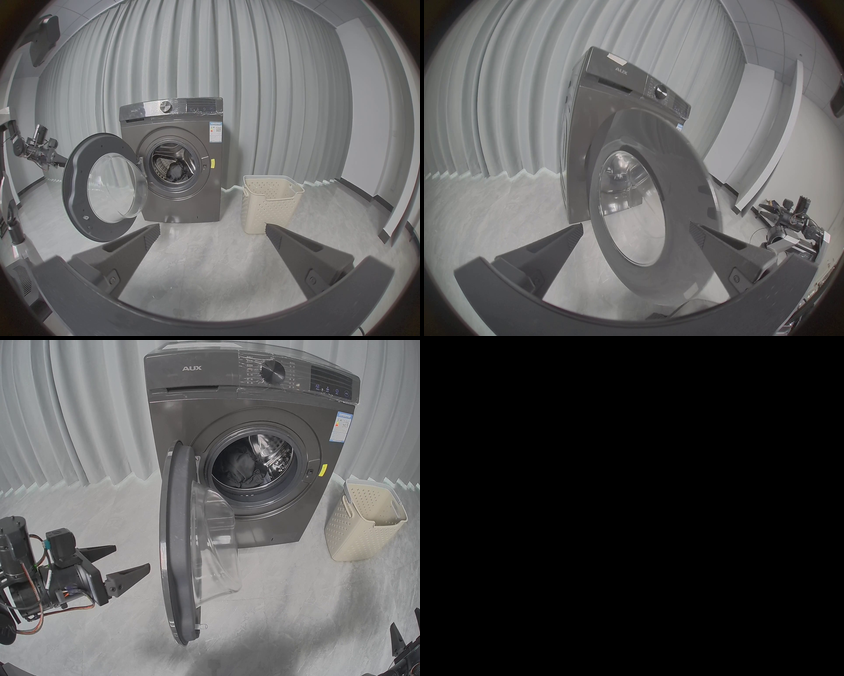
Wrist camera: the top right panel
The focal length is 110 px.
Need depth of the point at column 720, row 128 from the camera. In centimeters, please. No need to be exact.
About 201 cm
Need depth of the point at column 546, row 168 from the camera. In centimeters, please. No need to be exact.
About 86 cm
Need depth of the point at column 662, row 113 from the camera. In centimeters, please. No need to be exact.
About 48 cm
Need depth of the point at column 580, row 204 from the camera. In centimeters, please. No need to be exact.
About 55 cm
